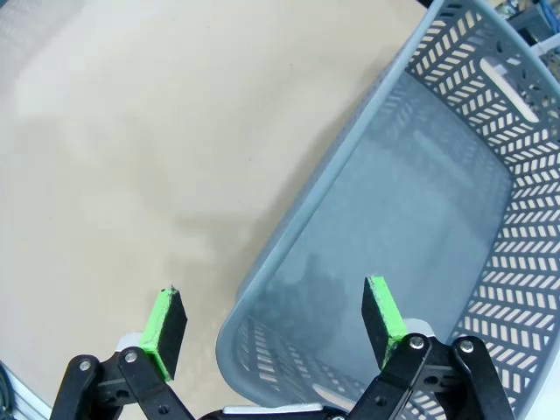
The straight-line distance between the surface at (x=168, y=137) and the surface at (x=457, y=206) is 27.2 centimetres.
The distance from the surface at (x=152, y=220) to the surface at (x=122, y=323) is 8.8 centimetres.
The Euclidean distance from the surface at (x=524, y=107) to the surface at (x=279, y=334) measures 30.4 centimetres.
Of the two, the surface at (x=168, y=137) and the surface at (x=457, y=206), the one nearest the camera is the surface at (x=168, y=137).
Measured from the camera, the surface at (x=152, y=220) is 23.7 centimetres away.
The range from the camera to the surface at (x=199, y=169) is 24.6 centimetres.
